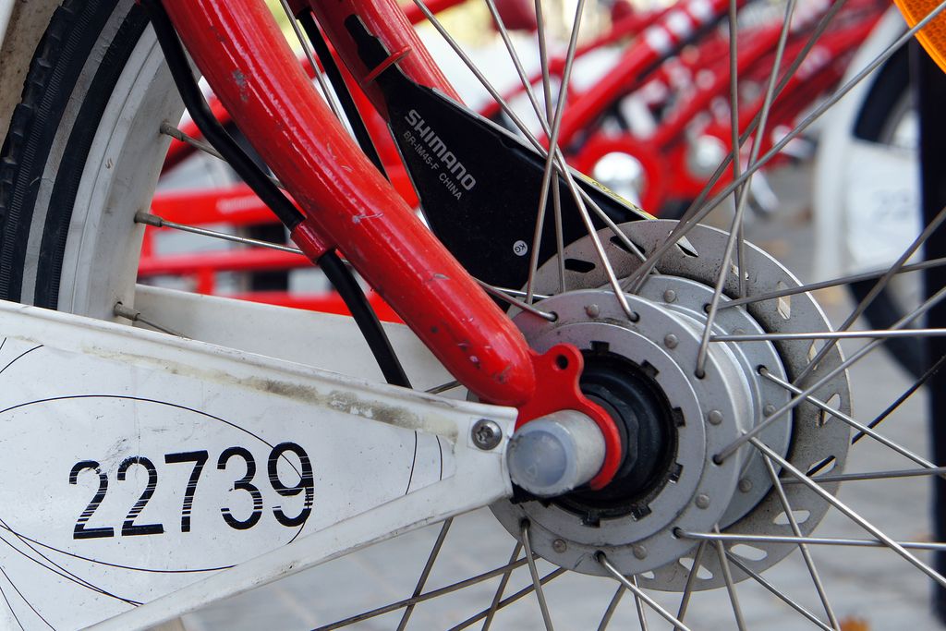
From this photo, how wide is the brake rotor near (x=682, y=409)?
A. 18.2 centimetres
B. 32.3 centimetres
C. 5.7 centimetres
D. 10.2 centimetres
D
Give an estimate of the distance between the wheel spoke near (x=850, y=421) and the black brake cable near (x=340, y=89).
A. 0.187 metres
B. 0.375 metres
A
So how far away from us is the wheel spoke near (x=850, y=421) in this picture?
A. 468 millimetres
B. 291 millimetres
A
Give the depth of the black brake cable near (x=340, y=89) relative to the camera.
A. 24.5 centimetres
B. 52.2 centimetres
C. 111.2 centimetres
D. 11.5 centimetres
B
